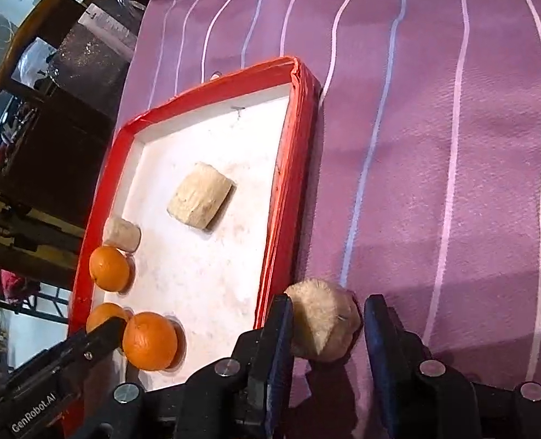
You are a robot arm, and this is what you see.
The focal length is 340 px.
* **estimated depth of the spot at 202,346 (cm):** 17.9
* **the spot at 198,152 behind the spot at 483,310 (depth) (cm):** 13.8
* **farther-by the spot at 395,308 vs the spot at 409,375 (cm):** 5.5
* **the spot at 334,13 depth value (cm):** 19.9
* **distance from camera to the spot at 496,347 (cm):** 9.6
